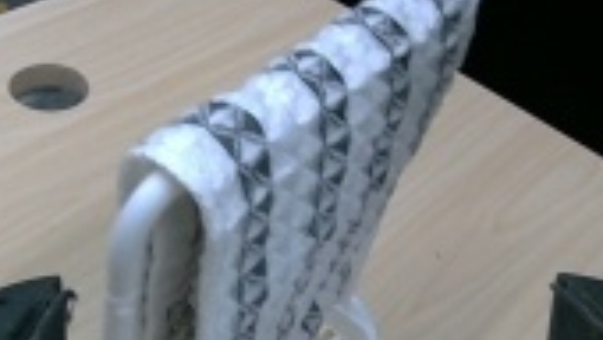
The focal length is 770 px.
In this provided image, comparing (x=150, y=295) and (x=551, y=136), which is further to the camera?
(x=551, y=136)

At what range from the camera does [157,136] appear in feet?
0.55

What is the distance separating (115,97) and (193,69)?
0.06m

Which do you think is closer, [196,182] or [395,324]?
[196,182]

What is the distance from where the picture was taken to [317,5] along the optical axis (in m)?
0.62

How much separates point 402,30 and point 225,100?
0.07 meters

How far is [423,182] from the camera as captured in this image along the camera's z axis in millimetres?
488

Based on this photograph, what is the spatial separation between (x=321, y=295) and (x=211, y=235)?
0.12 m

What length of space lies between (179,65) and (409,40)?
0.33 metres

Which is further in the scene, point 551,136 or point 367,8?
point 551,136

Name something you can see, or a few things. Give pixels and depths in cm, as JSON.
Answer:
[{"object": "white cloth", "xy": [296, 182], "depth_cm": 19.5}, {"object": "white rack", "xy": [125, 324], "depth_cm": 17.7}]

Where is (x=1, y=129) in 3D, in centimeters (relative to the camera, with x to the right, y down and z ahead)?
(-17.5, -2.4, 44.6)

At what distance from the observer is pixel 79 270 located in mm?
379

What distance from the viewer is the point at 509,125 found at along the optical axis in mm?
551

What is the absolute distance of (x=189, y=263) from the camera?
0.627 ft

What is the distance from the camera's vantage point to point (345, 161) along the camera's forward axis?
0.699ft

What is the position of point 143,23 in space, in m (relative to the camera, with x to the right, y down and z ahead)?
(-0.112, -0.103, 0.557)

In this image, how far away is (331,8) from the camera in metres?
0.62
